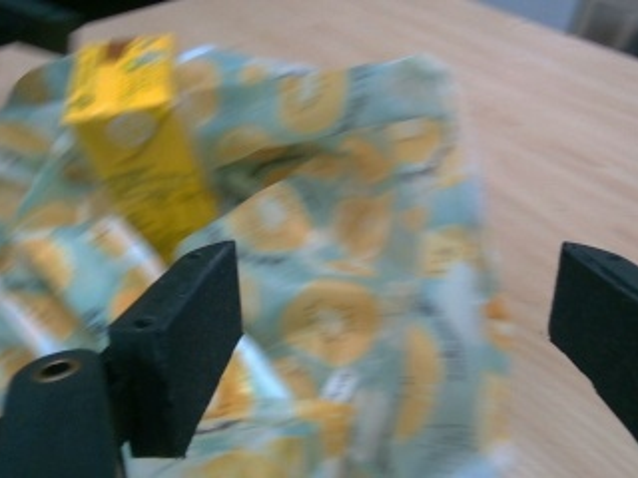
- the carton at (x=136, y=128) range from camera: 17.8 centimeters
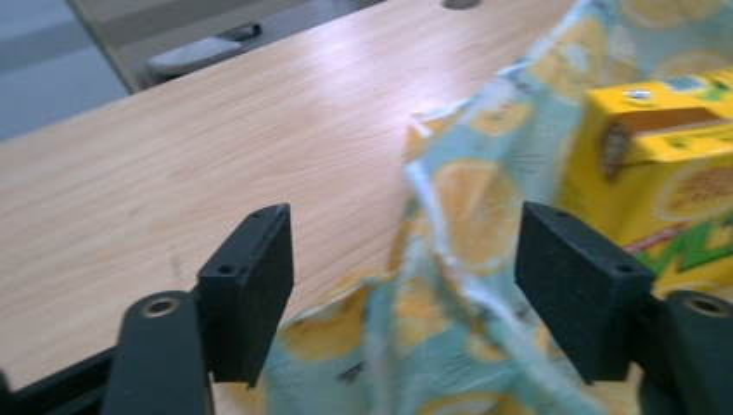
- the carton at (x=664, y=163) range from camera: 10.2 centimeters
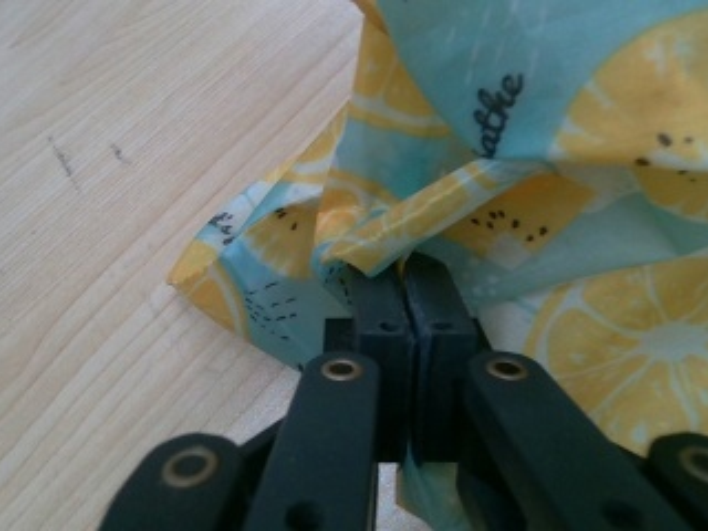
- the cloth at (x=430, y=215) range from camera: 8.6 centimeters
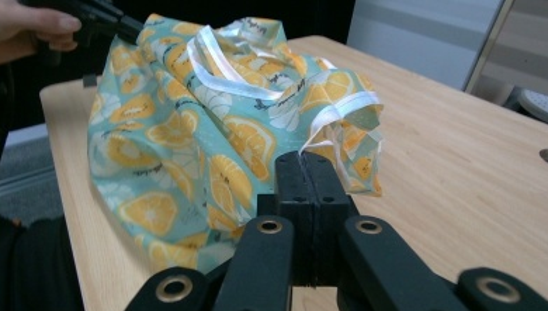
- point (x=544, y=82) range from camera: 115.8 centimeters
